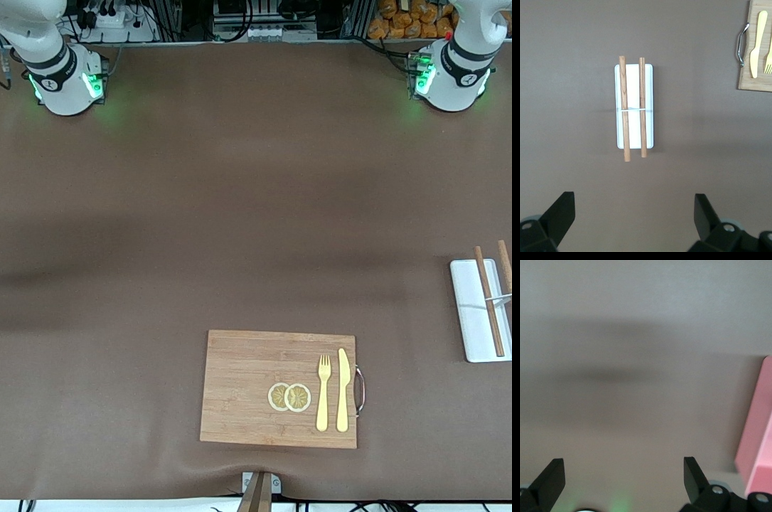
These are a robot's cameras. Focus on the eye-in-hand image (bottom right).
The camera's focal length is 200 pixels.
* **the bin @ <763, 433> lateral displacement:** 27.1 centimetres right
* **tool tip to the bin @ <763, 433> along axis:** 24.4 centimetres
